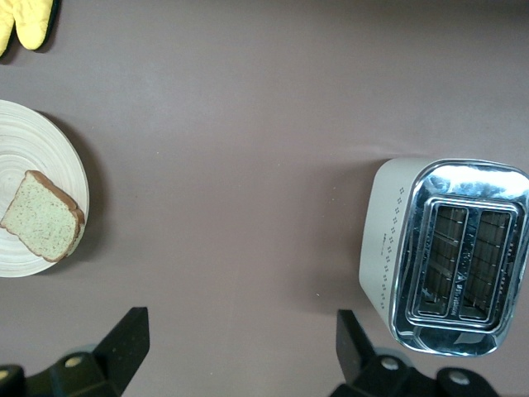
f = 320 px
Where's the toaster relative to the claw, left or right? Return JSON.
=> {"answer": "right"}
How far away along the pointing direction is the toaster from the gripper fingertips (cm)? Return JSON.
=> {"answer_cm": 24.8}
